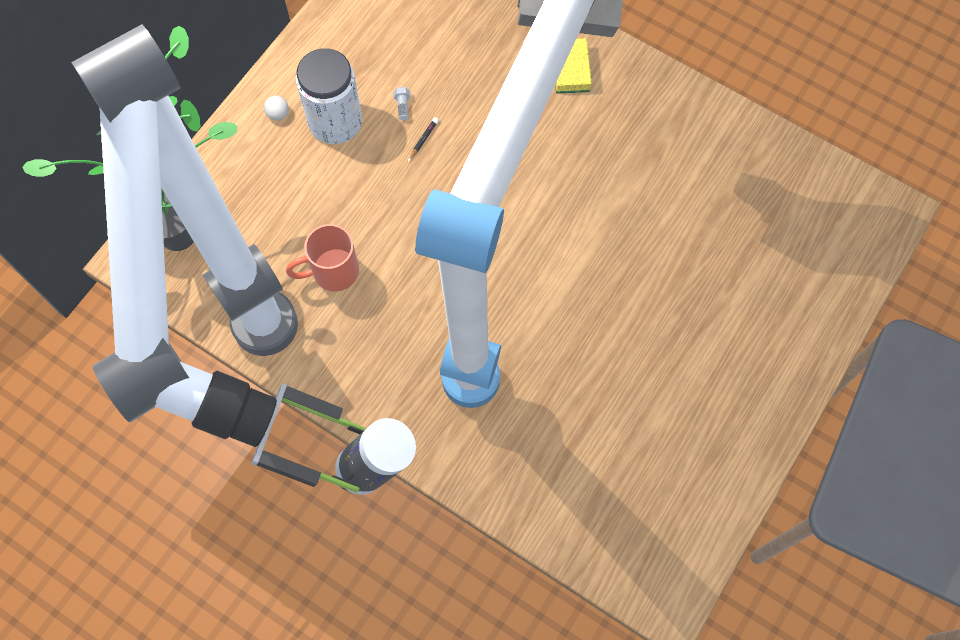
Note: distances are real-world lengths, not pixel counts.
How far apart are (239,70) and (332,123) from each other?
916 millimetres

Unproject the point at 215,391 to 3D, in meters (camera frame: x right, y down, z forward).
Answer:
(-0.296, 0.080, 1.244)

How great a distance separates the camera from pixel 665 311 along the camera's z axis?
1720mm

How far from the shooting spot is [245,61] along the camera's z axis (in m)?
2.565

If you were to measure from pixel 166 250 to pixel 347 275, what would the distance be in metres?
0.301

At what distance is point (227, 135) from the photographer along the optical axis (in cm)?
158.2

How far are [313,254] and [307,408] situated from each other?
17.85 inches

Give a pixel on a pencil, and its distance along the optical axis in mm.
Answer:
[424, 137], 1811 mm

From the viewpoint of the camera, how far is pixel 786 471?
1635mm

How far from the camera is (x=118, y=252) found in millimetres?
1191

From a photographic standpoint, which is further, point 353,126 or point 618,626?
point 618,626

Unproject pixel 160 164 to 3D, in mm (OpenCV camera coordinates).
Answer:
(-361, -176, 1256)

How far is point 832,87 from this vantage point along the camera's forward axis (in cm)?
269.4

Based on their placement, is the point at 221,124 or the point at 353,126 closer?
the point at 221,124

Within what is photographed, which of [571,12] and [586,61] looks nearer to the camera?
[571,12]

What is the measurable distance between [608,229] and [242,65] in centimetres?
118.1

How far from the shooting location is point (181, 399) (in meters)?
1.239

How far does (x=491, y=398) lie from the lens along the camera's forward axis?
5.450ft

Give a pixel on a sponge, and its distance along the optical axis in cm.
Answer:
[576,70], 183.4 cm
